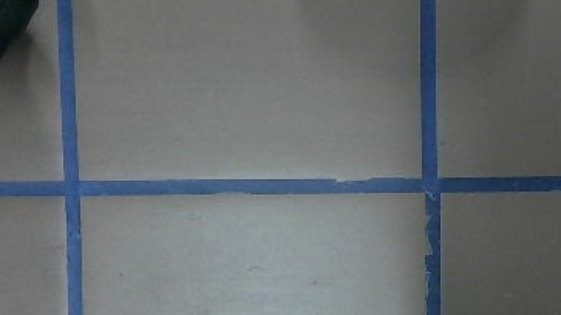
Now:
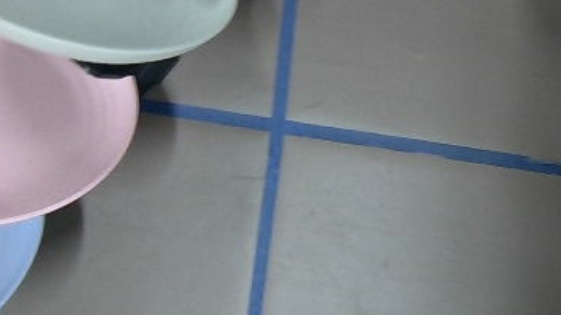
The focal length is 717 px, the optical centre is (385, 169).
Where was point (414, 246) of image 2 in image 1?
[233, 289]
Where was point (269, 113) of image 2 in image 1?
[61, 177]
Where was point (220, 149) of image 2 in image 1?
[15, 220]
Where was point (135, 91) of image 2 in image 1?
out of view
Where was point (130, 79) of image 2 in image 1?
out of view
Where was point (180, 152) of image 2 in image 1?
out of view
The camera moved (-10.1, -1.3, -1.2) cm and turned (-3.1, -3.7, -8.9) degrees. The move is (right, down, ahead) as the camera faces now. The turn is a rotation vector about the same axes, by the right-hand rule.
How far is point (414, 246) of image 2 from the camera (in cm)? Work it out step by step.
Same point in image 1: (233, 289)
Lens distortion: small
With the camera's turn undone = (233, 289) rotated by (3.1, 3.7, 8.9) degrees = (268, 228)
Shift in x = 268 - 414 = -146 px
Pixels from centre = 268 - 385 = -117 px
Depth = (focal length × move right - pixels from centre × move ahead) / shift = (717 × (-10.1) - (-117) × (-1.2)) / (-146) = (-7241.7 - 140.4) / (-146) = -7382.1 / (-146) = 50.6 cm
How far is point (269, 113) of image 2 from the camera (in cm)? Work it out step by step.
Same point in image 1: (61, 177)
Lens distortion: small
With the camera's turn undone = (61, 177) rotated by (3.1, 3.7, 8.9) degrees = (120, 93)
Shift in x = 120 - 269 = -149 px
Pixels from centre = 120 - 385 = -265 px
Depth = (focal length × move right - pixels from centre × move ahead) / shift = (717 × (-10.1) - (-265) × (-1.2)) / (-149) = (-7241.7 - 318) / (-149) = -7559.7 / (-149) = 50.7 cm
